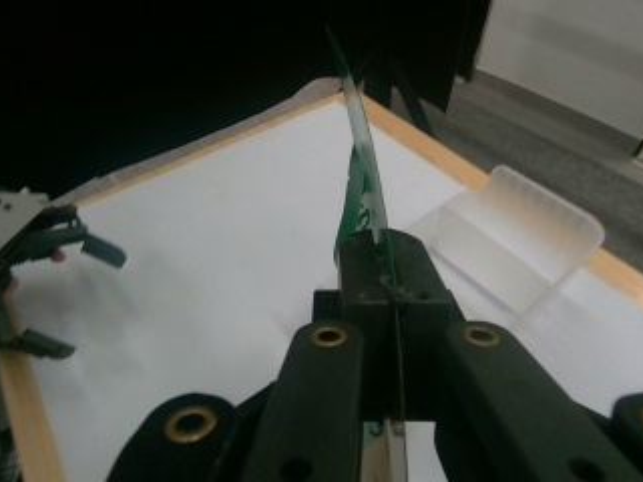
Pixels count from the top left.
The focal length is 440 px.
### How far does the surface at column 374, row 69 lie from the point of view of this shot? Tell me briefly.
Depth: 1.67 m.

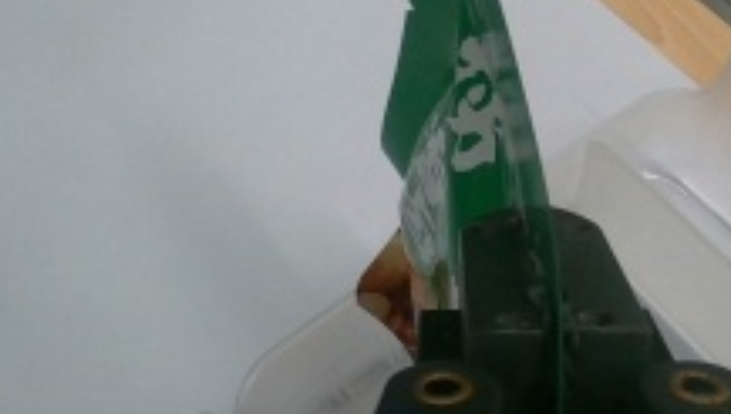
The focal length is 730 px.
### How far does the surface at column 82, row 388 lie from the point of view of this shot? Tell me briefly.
Depth: 0.31 m.

